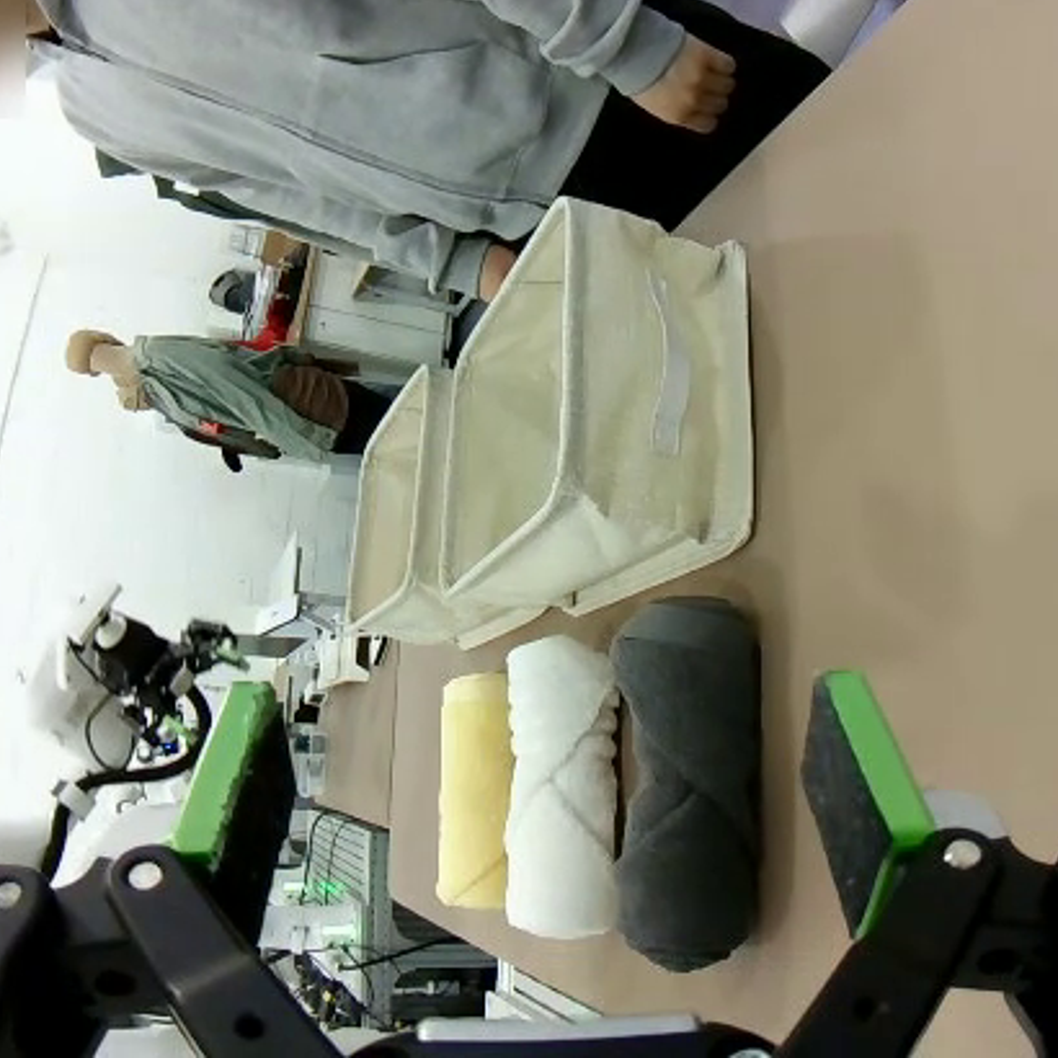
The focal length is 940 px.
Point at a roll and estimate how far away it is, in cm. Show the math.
Location: (566, 788)
Endpoints: (512, 787), (616, 789)
Apparent size = √((616 - 512)² + (789 - 787)²) = 104 px
Actual size ≈ 7.3 cm
Distance = focal length × actual size / apparent size = 940 × 7.3 / 104 = 66.0 cm
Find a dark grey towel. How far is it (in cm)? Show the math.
Location: (685, 656)
Endpoints: (641, 785), (757, 782)
Apparent size = √((757 - 641)² + (785 - 782)²) = 116 px
Actual size ≈ 6.5 cm
Distance = focal length × actual size / apparent size = 940 × 6.5 / 116 = 52.7 cm
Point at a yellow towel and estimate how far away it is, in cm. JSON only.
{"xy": [473, 798], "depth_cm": 78.7}
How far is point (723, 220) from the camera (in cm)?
67.0
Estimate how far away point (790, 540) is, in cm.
52.9
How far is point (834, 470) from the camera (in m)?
0.501
